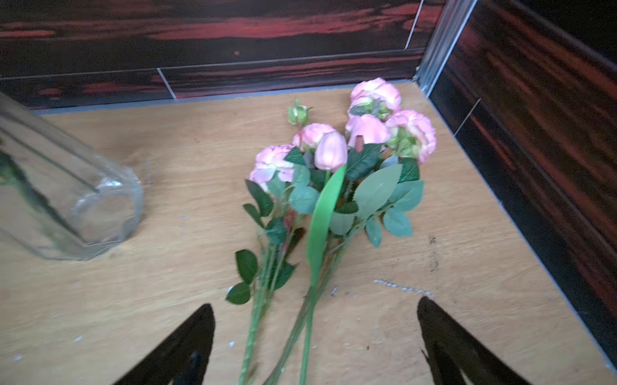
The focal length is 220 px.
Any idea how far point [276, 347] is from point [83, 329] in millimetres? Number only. 189
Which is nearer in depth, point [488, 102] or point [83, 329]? point [83, 329]
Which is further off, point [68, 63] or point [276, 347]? point [68, 63]
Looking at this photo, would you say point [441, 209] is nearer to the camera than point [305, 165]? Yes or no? no
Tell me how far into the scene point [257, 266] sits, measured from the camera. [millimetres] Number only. 227
